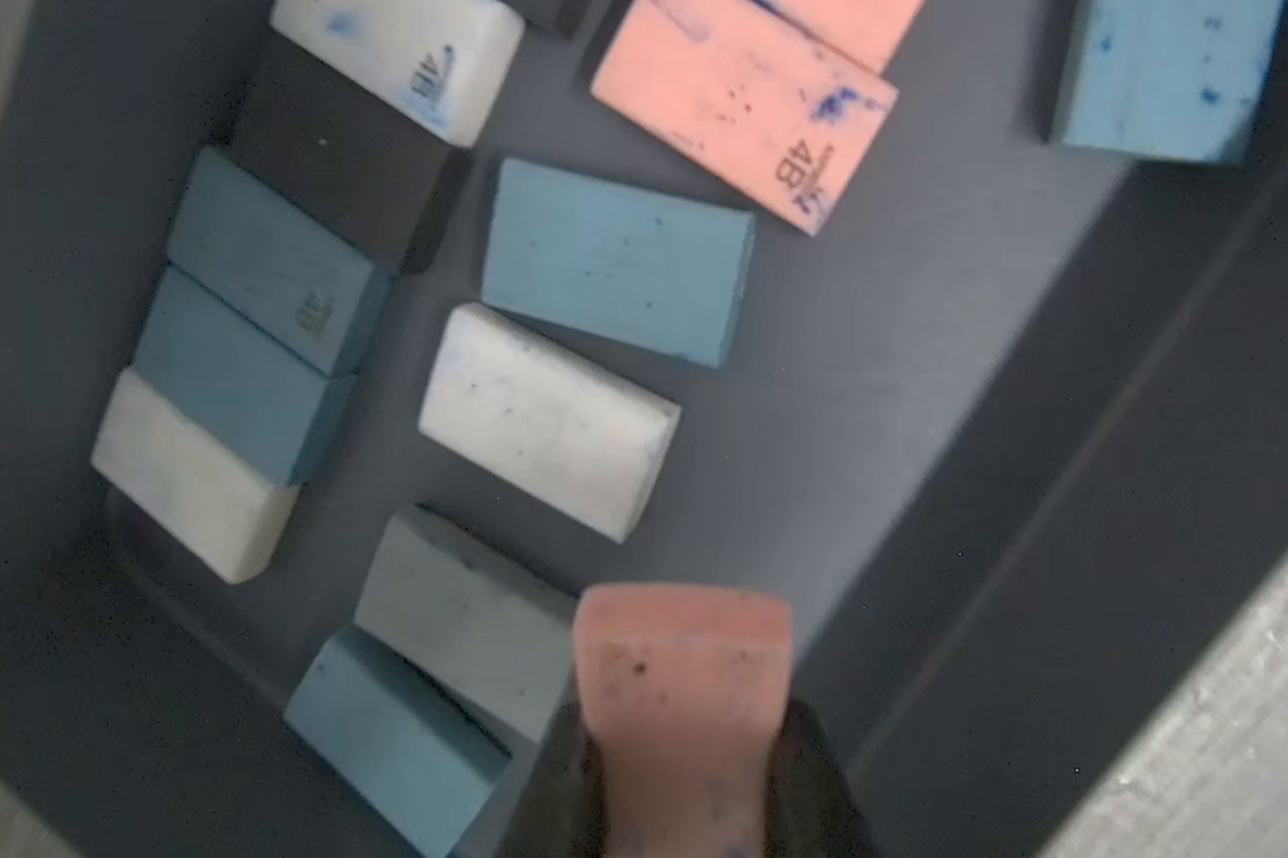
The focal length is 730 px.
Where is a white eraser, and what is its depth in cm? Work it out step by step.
Position in the image: (556, 424)
Edge pixels: (434, 365), (656, 477)
Size in pixels = √((656 − 434)² + (477 − 365)²) = 249 px
True size ≈ 4.5 cm
Distance from the camera = focal length × true size ÷ size in pixels = 730 × 4.5 ÷ 249 = 13.2 cm
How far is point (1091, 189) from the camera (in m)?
0.117
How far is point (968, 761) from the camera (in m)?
0.113
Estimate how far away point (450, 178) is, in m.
0.135
